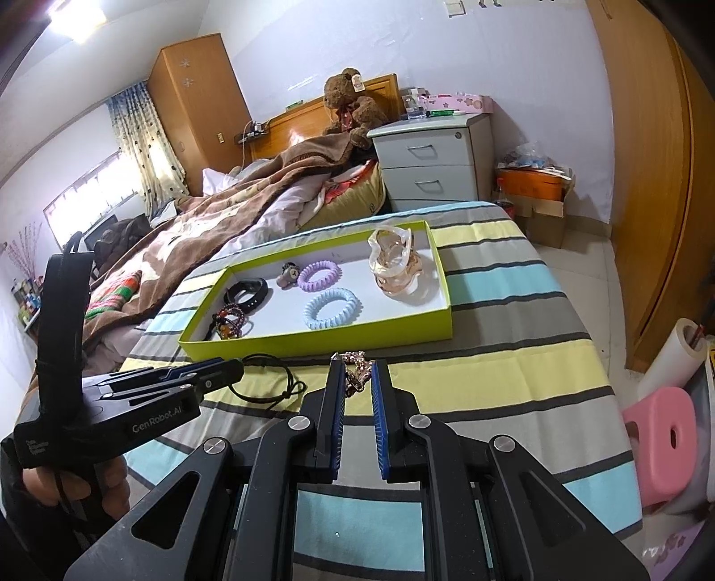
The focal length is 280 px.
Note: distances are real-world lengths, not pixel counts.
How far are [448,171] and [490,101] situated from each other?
0.515m

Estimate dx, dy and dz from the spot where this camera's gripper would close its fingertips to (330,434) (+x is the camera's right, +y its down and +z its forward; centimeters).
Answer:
(-0.8, 0.2, -5.6)

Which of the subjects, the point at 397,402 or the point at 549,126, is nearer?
the point at 397,402

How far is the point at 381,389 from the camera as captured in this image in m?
0.094

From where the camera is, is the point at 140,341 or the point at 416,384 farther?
the point at 140,341

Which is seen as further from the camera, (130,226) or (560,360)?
(130,226)

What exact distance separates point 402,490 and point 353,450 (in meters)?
0.043

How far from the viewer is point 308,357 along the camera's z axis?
238 mm

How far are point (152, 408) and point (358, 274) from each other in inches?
9.73

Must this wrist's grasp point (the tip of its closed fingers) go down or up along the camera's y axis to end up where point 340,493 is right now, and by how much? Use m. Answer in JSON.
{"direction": "down", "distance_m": 0.082}

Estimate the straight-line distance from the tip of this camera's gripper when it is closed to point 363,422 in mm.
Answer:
66

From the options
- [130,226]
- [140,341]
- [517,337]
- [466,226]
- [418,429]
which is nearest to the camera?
[418,429]

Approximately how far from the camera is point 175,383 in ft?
0.450

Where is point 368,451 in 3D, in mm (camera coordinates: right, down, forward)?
(9, 97, 158)

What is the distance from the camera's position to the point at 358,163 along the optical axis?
1114 mm

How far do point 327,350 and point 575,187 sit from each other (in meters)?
1.390

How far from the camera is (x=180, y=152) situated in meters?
1.942

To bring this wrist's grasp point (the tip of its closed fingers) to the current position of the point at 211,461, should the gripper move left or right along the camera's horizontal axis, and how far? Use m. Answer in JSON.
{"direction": "left", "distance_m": 0.039}

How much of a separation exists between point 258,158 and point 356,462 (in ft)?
7.937

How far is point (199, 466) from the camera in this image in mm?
53

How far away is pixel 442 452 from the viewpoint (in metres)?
0.062

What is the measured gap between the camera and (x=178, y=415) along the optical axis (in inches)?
4.51

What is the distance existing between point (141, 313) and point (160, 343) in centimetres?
32.8

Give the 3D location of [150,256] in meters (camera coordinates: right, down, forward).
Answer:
(-0.930, -0.201, 0.987)

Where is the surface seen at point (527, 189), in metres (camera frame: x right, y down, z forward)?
(0.705, -0.455, 0.906)

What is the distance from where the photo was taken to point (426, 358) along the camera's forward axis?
7.89 inches

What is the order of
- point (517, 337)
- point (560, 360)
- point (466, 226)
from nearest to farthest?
point (560, 360) → point (517, 337) → point (466, 226)
